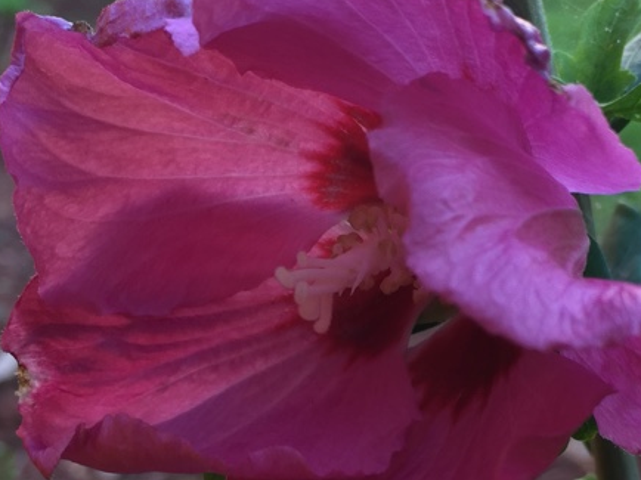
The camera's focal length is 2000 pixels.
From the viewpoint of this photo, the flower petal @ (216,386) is 24 centimetres away.
